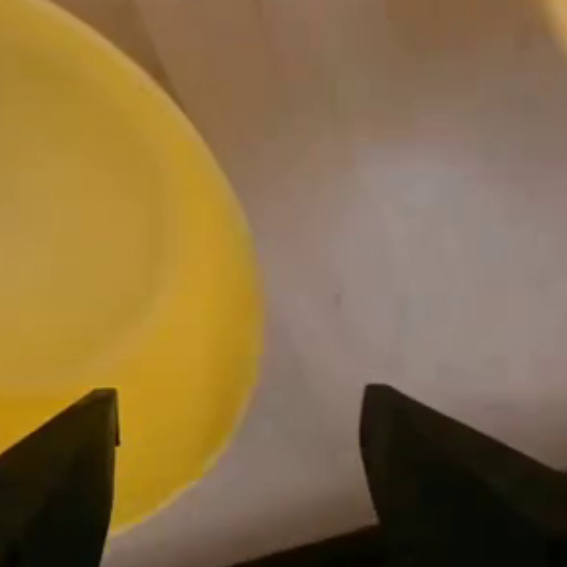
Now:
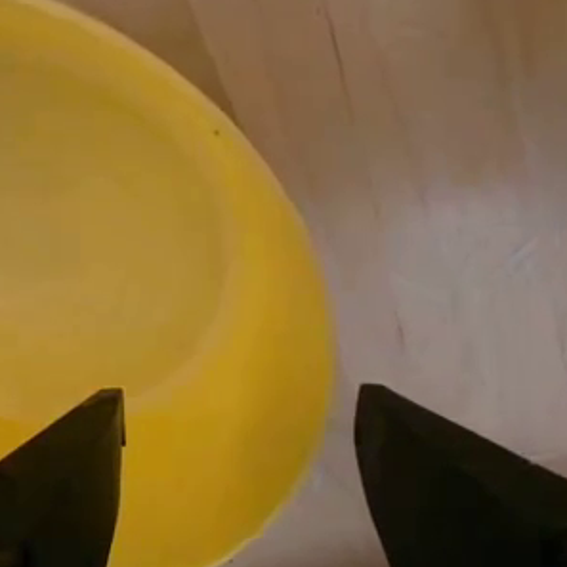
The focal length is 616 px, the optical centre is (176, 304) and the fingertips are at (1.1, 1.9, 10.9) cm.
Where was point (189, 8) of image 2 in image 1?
out of view
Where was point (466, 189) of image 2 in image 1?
[380, 154]
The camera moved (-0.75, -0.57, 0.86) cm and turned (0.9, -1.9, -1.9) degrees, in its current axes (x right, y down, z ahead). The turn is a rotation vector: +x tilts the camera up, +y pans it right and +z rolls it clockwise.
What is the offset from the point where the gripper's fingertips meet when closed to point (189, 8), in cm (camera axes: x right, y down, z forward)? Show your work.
Match in image 1: out of view, so can't triangulate
Depth: about 10.8 cm
Right of the camera = (x - centre x) * depth / focal length = (189 - 176) * 10.8 / 616 = 0.2 cm
Down from the camera = (y - centre y) * depth / focal length = (8 - 304) * 10.8 / 616 = -5.2 cm
Offset = (right, down, depth) - fingertips = (0.2, -5.2, 10.8) - (1.1, 1.9, 10.9) = (-0.9, -7.1, -0.1) cm
Would closing now pinch that exact spot? no
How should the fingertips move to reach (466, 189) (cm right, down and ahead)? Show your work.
Match in image 1: (380, 154)
Lens distortion: small
Without the rotation = (380, 154) rotated by (-0.9, 1.9, 1.9) degrees = (407, 170)
Shift in x = 407 - 466 = -59 px
Pixels from centre = 407 - 176 = 231 px
Depth = (focal length * move right - pixels from centre * move ahead) / shift = (616 * (-0.75) - 231 * 0.86) / (-59) = (-462 - 198.66) / (-59) = -660.66 / (-59) = 11.2 cm
Right of the camera = (x - centre x) * depth / focal length = (466 - 176) * 11.2 / 616 = 5.3 cm
Down from the camera = (y - centre y) * depth / focal length = (189 - 304) * 11.2 / 616 = -2.1 cm
Offset = (right, down, depth) - fingertips = (5.3, -2.1, 11.2) - (1.1, 1.9, 10.9) = (4.2, -4.0, 0.3) cm
Would closing now pinch that exact spot? no
